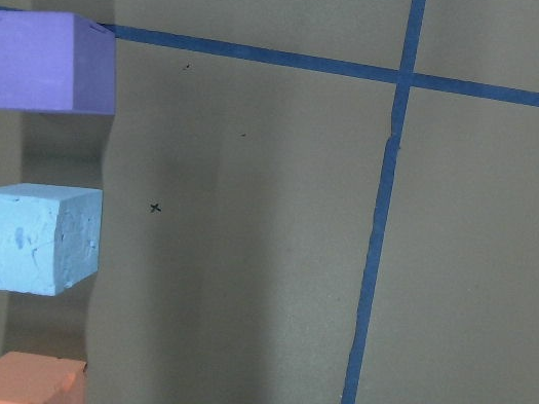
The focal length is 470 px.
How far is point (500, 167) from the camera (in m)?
0.35
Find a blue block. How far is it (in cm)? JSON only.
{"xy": [38, 237], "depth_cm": 29.6}
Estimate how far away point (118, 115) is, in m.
0.35
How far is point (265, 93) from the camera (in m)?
0.35
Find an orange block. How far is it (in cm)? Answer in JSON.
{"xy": [32, 377], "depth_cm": 33.0}
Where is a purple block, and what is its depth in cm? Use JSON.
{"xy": [42, 62], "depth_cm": 29.0}
